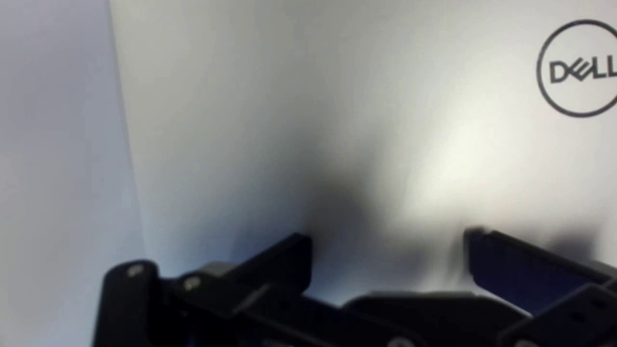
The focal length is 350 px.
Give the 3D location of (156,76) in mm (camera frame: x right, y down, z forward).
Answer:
(-60, -39, 139)

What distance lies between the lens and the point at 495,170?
0.143m

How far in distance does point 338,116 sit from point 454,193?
57 millimetres

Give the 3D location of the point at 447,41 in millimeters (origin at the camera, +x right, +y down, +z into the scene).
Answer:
(53, -52, 138)

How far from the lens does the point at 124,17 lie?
0.137 meters

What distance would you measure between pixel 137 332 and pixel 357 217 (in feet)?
0.291

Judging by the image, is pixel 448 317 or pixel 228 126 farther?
pixel 228 126

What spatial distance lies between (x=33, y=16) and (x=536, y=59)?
197mm

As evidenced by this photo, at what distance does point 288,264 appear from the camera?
125 millimetres

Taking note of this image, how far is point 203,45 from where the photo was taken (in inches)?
5.40

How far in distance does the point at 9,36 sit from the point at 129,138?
6.0cm

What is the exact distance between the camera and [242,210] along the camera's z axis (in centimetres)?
14.4

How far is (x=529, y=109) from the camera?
0.462ft

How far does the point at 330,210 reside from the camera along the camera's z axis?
14.4 cm

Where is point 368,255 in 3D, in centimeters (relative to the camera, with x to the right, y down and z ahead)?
(2.4, 3.3, 14.6)

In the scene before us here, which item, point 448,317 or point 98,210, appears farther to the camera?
point 98,210

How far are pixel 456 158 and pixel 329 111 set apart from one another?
5.4cm

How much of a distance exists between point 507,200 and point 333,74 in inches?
3.43

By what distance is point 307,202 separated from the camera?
144mm

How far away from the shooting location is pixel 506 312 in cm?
7.8
